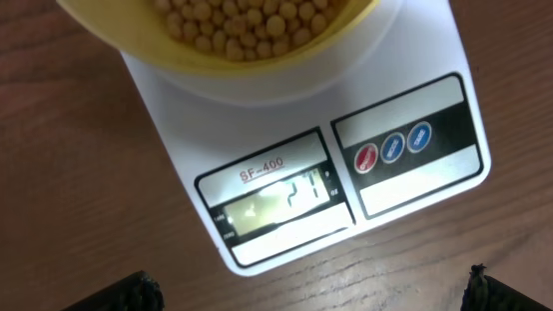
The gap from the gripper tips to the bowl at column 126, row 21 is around 10.4 centimetres.
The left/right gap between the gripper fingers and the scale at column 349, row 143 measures 1.8 centimetres to the right.
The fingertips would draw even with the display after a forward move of 7.4 centimetres.
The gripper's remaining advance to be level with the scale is 8.2 centimetres.
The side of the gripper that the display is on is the left.
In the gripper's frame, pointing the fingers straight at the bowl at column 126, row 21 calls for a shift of 6.0 centimetres to the left and 7.3 centimetres up.
